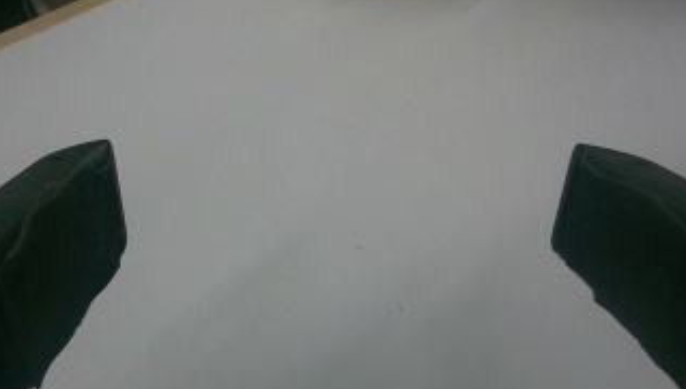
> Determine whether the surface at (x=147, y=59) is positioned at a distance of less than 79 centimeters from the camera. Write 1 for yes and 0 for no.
1
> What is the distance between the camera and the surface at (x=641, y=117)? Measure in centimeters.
about 23.6 centimeters
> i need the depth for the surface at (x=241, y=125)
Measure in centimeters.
about 26.0 centimeters
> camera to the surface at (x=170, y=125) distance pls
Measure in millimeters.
about 267 millimeters
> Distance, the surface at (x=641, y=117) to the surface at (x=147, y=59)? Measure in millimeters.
about 307 millimeters
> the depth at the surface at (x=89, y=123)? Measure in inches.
about 10.9 inches
